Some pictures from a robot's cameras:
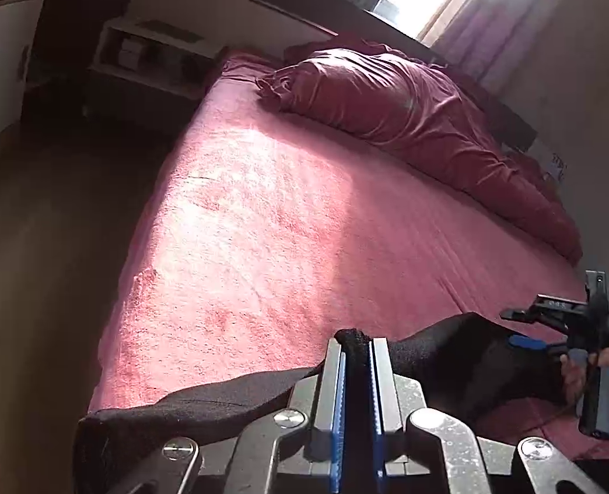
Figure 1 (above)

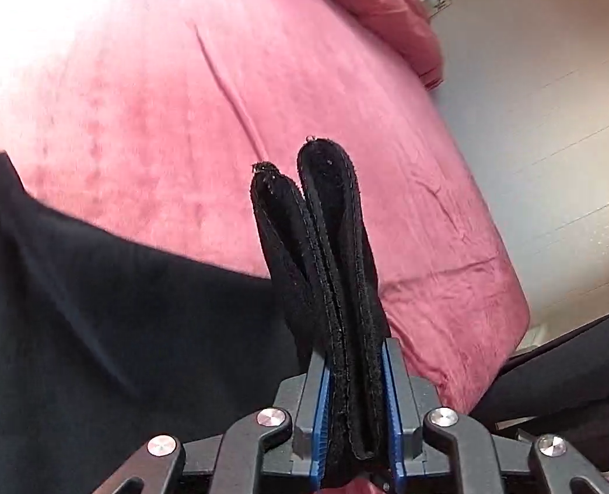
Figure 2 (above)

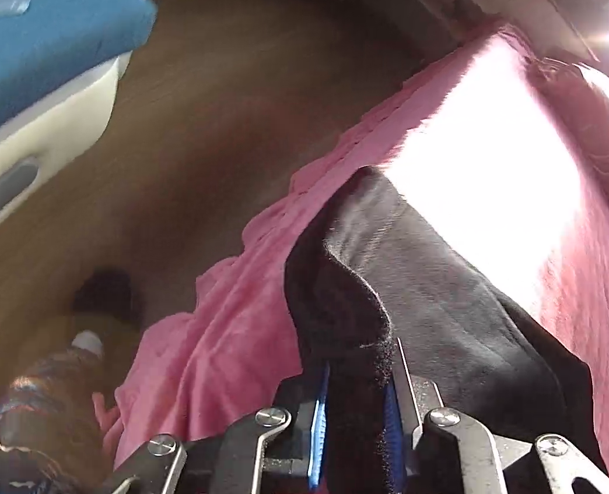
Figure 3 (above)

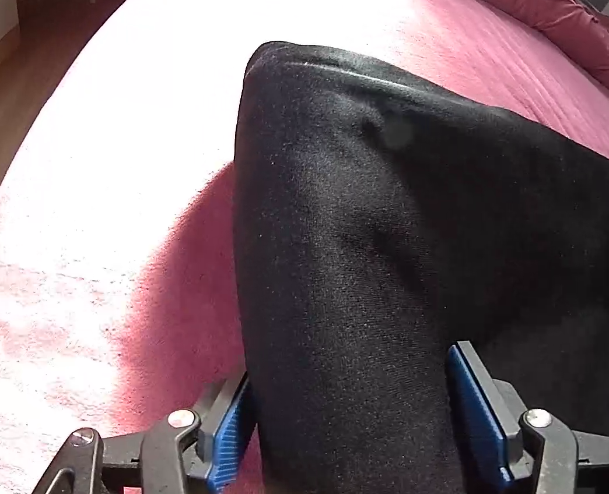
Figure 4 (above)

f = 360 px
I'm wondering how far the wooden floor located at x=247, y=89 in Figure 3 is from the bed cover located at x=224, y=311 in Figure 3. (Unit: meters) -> 0.81
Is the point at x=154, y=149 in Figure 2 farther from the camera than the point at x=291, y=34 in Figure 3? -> Nope.
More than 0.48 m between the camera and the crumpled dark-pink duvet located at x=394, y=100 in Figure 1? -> Yep.
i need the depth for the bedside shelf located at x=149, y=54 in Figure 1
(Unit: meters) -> 1.31
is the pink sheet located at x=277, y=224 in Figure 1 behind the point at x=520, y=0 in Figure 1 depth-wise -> Nope.
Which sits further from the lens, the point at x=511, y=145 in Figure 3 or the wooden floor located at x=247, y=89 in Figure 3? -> wooden floor located at x=247, y=89 in Figure 3
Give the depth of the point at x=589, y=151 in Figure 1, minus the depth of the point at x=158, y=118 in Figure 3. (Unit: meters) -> 1.16
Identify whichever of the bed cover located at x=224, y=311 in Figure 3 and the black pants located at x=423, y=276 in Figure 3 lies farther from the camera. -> black pants
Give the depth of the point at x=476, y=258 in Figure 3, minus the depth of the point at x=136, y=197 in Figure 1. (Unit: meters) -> -0.77
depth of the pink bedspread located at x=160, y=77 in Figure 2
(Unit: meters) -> 0.34
